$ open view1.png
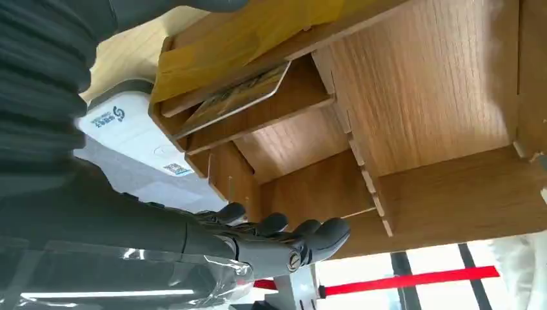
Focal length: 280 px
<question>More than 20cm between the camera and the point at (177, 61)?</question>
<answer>no</answer>
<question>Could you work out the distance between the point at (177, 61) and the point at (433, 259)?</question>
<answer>345.2cm</answer>
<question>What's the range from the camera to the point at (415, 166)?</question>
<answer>22.3cm</answer>
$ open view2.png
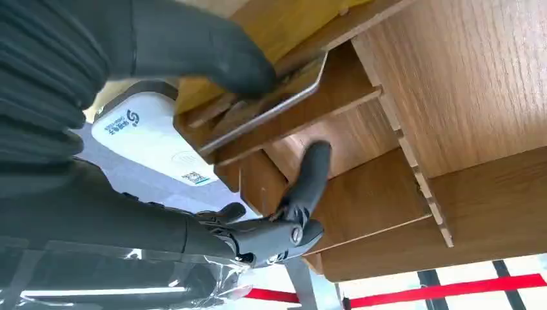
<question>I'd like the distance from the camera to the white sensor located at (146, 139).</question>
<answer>22.4cm</answer>
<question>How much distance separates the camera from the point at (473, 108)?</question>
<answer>16.5cm</answer>
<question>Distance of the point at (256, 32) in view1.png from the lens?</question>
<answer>14.5cm</answer>
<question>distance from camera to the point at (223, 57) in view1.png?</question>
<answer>15.3cm</answer>
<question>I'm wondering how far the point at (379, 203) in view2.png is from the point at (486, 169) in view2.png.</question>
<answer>7.7cm</answer>
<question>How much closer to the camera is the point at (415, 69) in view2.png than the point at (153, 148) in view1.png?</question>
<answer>11.2cm</answer>
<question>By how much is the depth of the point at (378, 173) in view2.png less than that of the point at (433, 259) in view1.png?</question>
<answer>273.5cm</answer>
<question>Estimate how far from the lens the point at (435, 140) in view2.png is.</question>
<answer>18.2cm</answer>
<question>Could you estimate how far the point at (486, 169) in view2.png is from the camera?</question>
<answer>18.5cm</answer>
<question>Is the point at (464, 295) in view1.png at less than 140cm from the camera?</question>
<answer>no</answer>
